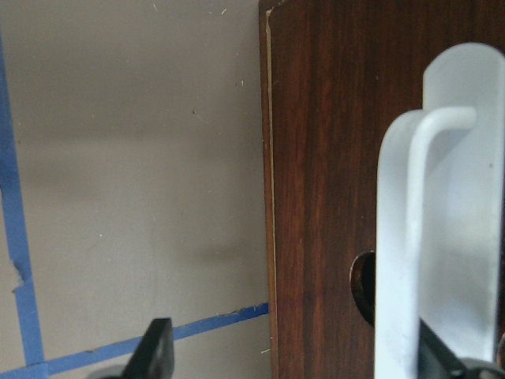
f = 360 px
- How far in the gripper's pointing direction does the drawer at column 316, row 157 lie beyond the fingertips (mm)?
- roughly 63 mm
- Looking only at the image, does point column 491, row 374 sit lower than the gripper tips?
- yep
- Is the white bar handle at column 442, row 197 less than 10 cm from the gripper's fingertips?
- yep
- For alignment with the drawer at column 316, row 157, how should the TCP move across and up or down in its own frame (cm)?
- right: 2.4 cm / up: 7.2 cm
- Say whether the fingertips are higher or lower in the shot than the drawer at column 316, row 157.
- lower
